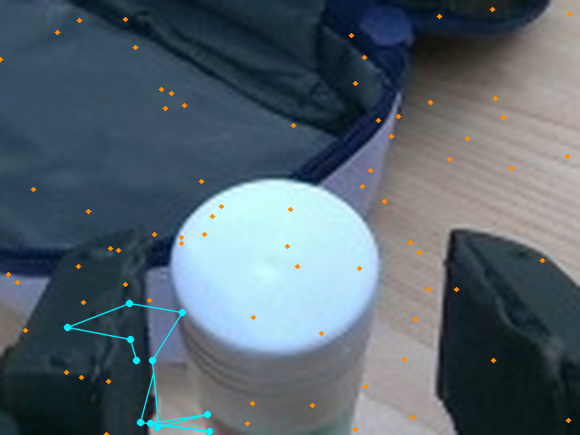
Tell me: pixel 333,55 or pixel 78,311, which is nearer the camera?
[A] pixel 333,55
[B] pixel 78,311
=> B
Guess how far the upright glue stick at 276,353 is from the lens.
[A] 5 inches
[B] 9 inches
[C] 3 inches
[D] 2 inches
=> C
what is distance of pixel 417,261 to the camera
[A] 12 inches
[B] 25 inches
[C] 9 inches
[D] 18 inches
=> C
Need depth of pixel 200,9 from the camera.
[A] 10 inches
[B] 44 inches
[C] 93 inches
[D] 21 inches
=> A
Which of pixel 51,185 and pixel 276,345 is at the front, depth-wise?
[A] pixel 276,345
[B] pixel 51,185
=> A
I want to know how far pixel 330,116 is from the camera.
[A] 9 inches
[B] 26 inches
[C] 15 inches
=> A
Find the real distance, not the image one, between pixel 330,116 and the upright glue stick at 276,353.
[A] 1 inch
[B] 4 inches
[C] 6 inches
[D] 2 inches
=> C
